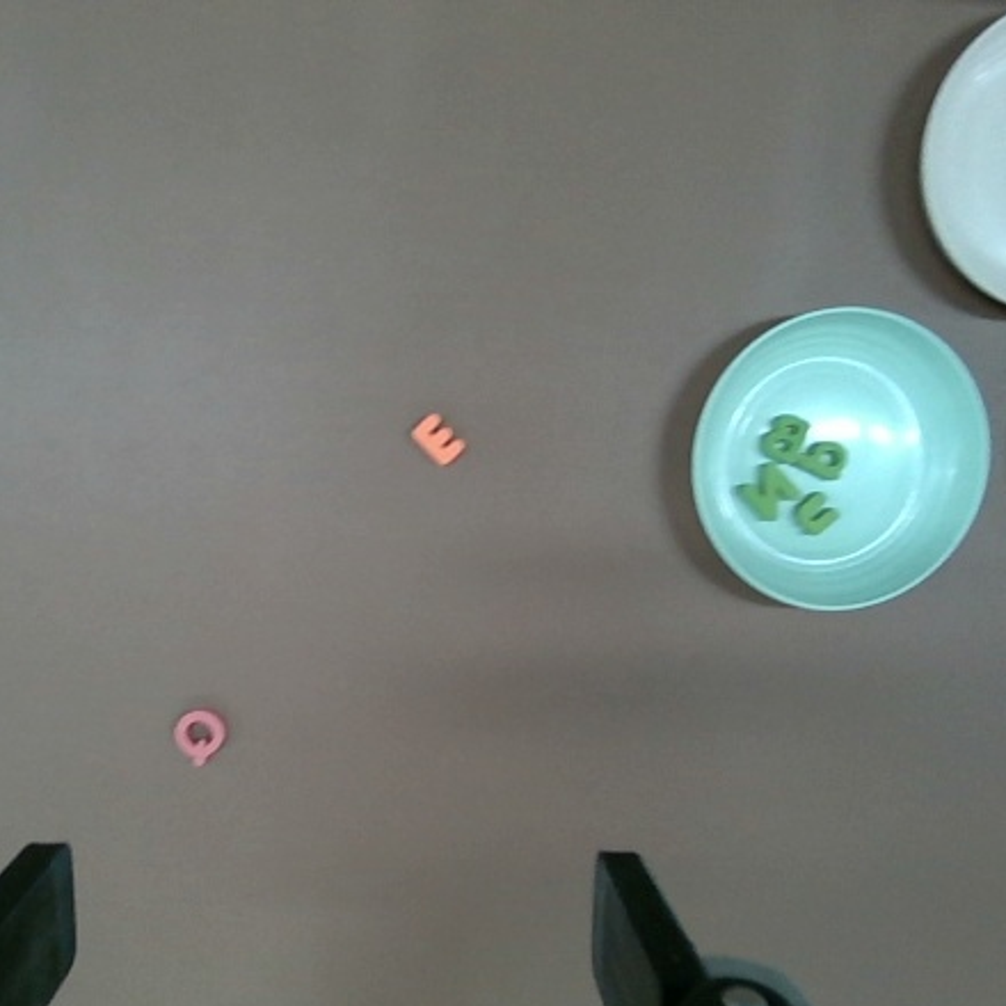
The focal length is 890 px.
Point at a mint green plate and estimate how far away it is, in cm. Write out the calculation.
Location: (844, 428)
Edge pixels: (841, 309), (841, 609)
Apparent size = 609 - 309 = 300 px
Real size ≈ 19.7 cm
Distance = focal length · real size / apparent size = 890 · 19.7 / 300 = 58.4 cm
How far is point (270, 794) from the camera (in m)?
0.619
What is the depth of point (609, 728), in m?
0.622
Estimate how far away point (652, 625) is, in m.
0.615
